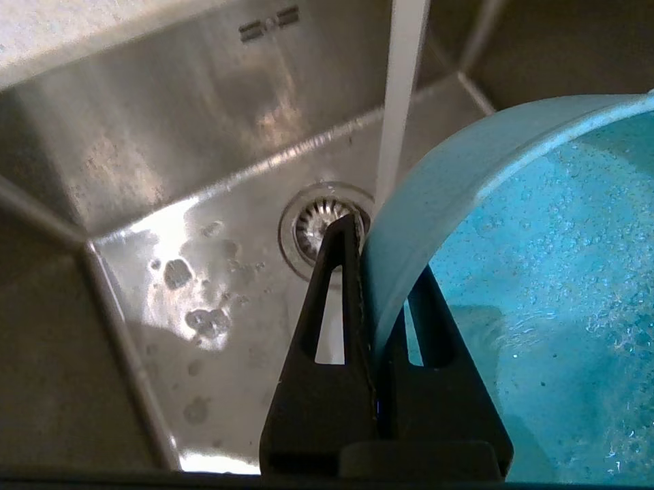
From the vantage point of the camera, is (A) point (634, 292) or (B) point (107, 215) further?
(B) point (107, 215)

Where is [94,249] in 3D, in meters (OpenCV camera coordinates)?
(-0.237, 0.005, 0.447)

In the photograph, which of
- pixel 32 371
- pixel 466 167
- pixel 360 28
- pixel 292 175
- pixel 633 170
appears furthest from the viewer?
pixel 292 175

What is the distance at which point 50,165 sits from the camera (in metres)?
0.336

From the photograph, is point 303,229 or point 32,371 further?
point 303,229

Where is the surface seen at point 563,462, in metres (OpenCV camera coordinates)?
(0.071, 0.066, 0.132)

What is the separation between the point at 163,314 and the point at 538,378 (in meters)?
0.367

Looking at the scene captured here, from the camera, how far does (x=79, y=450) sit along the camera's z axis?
27.3 centimetres

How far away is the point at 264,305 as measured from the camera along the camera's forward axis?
43.7 centimetres

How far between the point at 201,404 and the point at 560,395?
1.109 feet

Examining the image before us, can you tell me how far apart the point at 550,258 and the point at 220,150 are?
34.8 centimetres

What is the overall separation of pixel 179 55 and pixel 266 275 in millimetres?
218

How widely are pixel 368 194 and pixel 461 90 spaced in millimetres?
180

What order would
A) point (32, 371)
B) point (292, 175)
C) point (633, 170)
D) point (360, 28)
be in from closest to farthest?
point (633, 170) → point (32, 371) → point (360, 28) → point (292, 175)

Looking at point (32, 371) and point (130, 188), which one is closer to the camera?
point (32, 371)

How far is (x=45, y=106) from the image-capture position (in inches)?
11.50

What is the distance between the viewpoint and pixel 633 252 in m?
0.140

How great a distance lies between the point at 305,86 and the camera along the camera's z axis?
41.6 cm

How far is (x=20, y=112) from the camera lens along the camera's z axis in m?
0.286

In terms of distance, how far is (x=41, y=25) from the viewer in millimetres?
275

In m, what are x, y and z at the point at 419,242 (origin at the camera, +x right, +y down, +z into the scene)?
(0.017, 0.000, 0.081)

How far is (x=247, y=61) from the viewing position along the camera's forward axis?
13.92 inches

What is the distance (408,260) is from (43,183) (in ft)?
1.190
